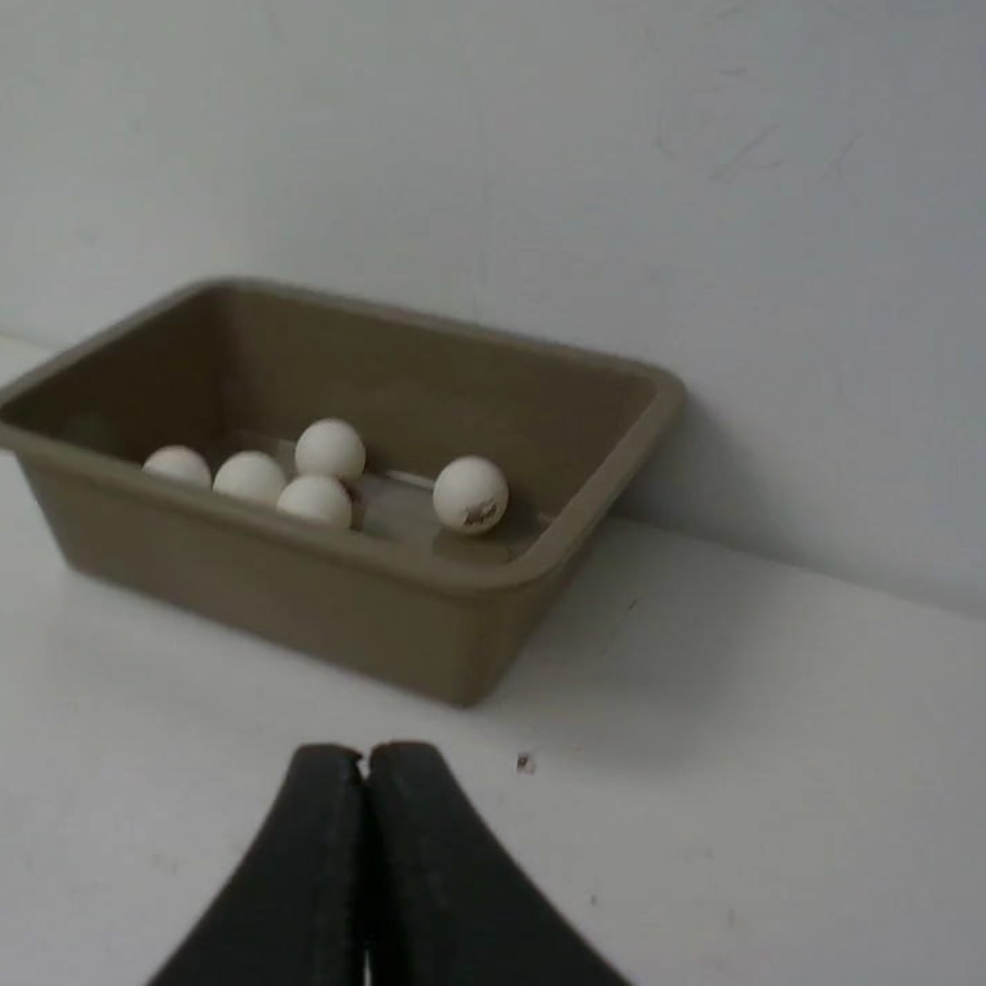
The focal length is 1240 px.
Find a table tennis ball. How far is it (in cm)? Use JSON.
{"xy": [471, 495], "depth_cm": 66.0}
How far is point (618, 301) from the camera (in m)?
0.644
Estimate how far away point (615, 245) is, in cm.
63.0
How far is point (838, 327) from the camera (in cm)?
58.9
